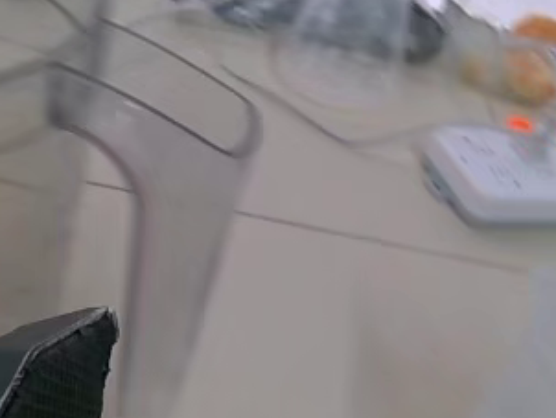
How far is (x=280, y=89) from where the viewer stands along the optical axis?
22.56 inches

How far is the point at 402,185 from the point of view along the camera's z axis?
1.685 ft

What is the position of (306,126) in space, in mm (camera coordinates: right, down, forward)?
(20, -58, 538)

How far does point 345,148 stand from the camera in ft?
1.733

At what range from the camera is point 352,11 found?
0.588m

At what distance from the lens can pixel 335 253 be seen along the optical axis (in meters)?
0.427

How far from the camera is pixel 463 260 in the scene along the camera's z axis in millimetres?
461

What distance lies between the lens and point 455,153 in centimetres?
51.9

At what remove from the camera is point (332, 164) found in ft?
1.662

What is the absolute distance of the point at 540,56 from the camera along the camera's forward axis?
27.50 inches
